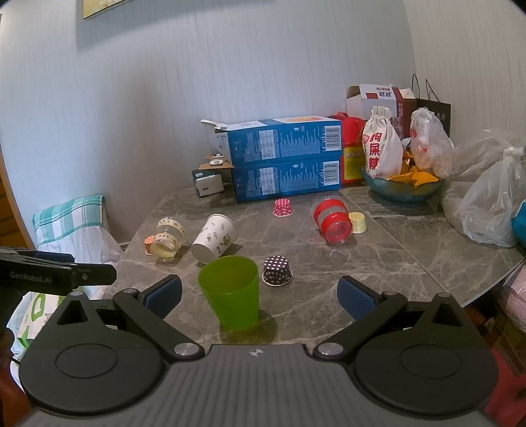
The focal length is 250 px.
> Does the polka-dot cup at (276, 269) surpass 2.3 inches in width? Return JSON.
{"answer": false}
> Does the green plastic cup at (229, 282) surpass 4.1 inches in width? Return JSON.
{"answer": false}
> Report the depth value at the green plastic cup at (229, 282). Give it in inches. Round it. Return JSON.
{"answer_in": 12}
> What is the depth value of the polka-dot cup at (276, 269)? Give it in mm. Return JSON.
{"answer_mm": 358}
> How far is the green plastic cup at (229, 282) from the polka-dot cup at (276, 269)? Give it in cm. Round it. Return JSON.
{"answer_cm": 8}
